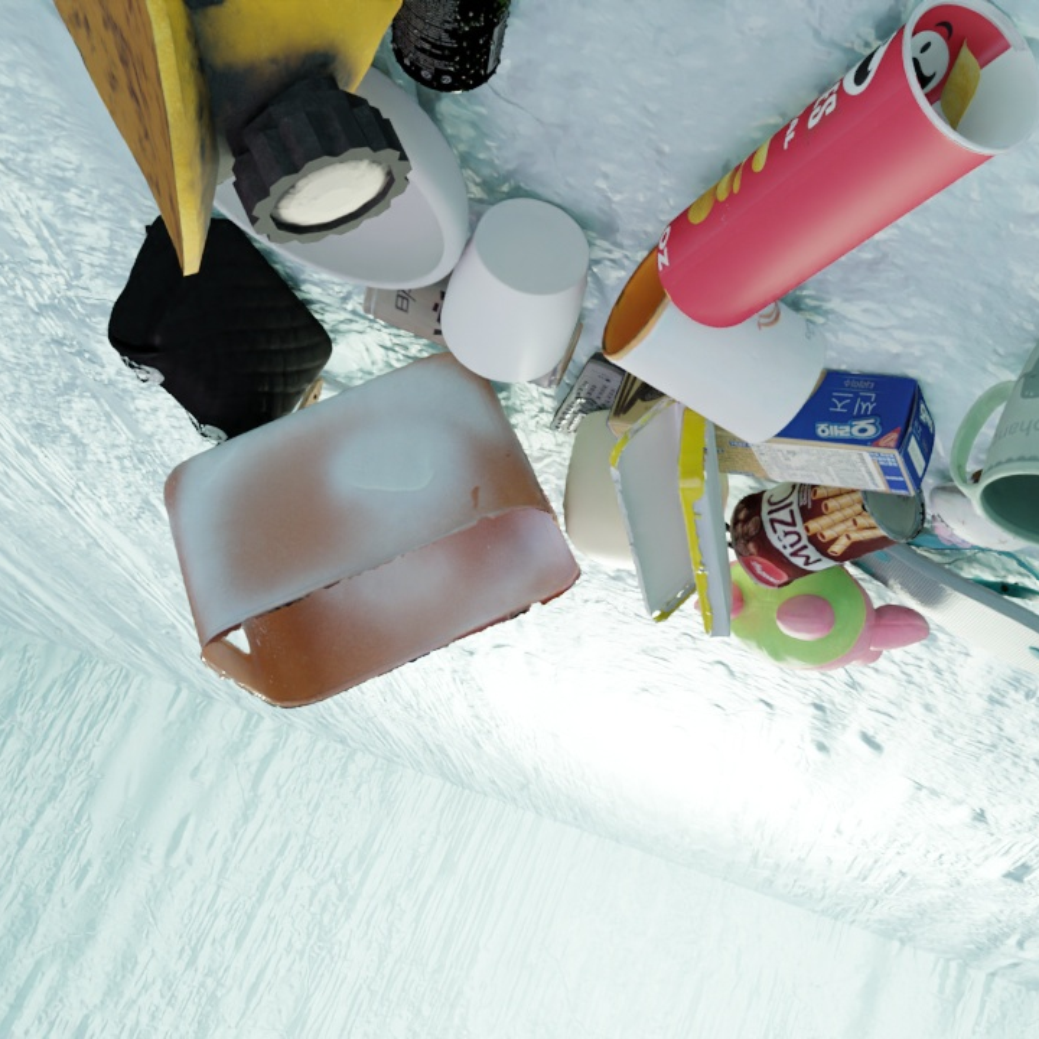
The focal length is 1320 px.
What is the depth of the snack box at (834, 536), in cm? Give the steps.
Edge pixels: (739, 563), (919, 499)
True size ≈ 13.2 cm
Size in the image = √((919 - 739)² + (563 - 499)²) = 191 px
Distance from the camera = focal length × true size / size in the image = 1320 × 13.2 / 191 = 91.2 cm
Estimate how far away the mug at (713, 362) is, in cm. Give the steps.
Edge pixels: (622, 290), (809, 397)
True size ≈ 12.5 cm
Size in the image = √((809 - 622)² + (397 - 290)²) = 215 px
Distance from the camera = focal length × true size / size in the image = 1320 × 12.5 / 215 = 76.7 cm
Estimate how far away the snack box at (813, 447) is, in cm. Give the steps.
Edge pixels: (613, 404), (935, 439)
True size ≈ 21.0 cm
Size in the image = √((935 - 613)² + (439 - 404)²) = 324 px
Distance from the camera = focal length × true size / size in the image = 1320 × 21.0 / 324 = 85.6 cm
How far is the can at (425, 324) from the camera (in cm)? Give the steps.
Edge pixels: (363, 295), (573, 356)
True size ≈ 14.3 cm
Size in the image = √((573 - 363)² + (356 - 295)²) = 219 px
Distance from the camera = focal length × true size / size in the image = 1320 × 14.3 / 219 = 86.2 cm
